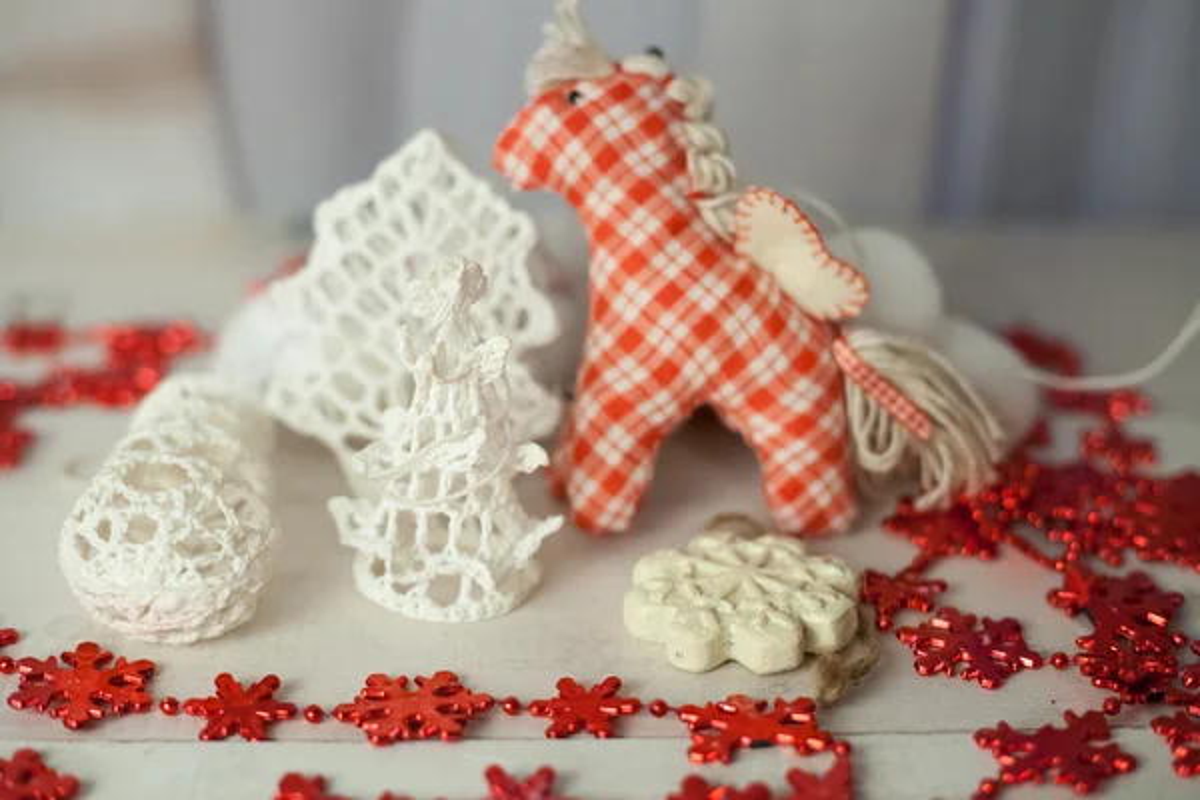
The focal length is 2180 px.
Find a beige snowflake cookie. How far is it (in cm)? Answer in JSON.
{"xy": [743, 601], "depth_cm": 54.2}
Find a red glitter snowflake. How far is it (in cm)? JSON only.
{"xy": [413, 709], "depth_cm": 51.7}
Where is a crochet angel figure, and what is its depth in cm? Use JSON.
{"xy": [447, 477], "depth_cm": 54.2}
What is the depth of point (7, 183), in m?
0.785
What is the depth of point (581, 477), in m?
0.585
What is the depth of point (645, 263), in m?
0.568
